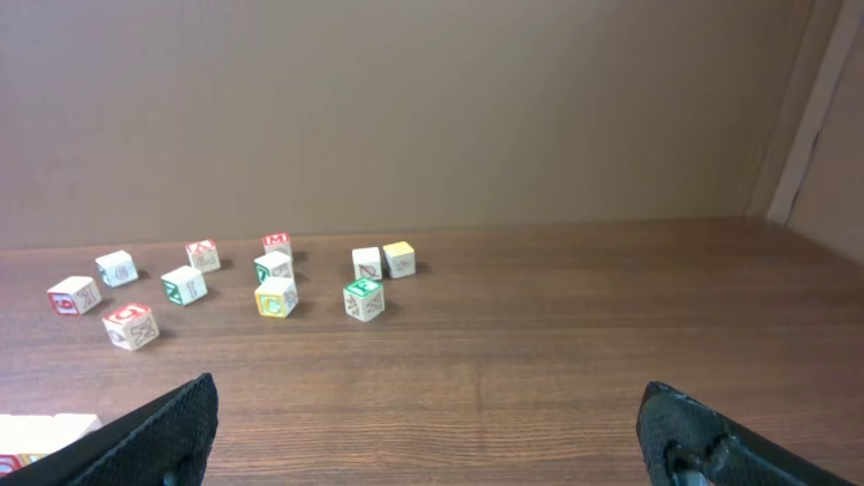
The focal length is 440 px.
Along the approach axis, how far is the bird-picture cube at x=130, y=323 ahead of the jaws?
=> roughly 10.2 inches
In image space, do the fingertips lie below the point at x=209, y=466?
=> no
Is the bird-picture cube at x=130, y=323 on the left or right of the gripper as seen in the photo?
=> left
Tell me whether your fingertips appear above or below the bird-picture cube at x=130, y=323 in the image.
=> below
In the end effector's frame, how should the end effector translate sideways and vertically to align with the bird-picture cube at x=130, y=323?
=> left 10.9 inches, down 6.4 inches
